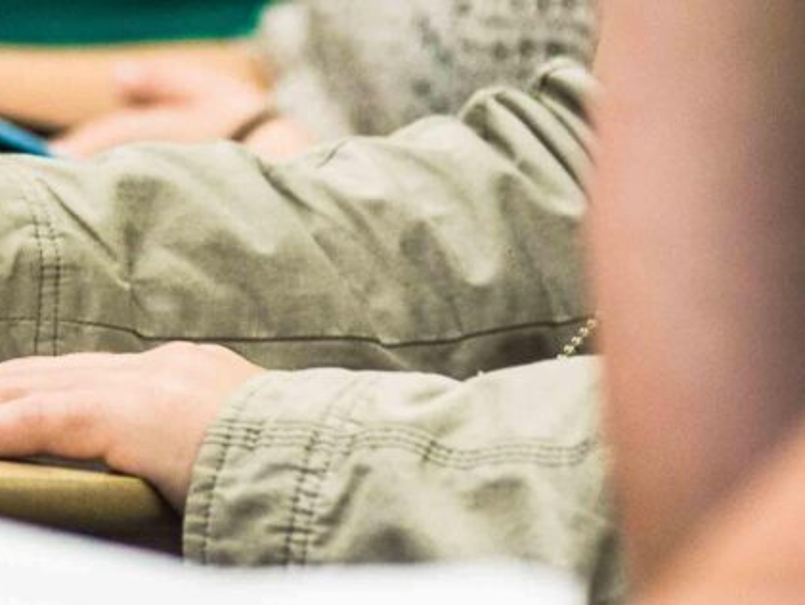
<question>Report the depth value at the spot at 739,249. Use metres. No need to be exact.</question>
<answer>about 0.91 m</answer>
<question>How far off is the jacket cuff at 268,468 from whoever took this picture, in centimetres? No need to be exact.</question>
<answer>about 124 cm</answer>
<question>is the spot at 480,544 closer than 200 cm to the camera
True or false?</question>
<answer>true</answer>
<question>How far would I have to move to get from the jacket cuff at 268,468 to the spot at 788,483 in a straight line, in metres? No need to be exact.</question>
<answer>about 0.52 m</answer>
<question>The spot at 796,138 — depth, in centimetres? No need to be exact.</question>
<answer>about 92 cm</answer>
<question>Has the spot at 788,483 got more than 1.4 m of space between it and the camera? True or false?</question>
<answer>false</answer>
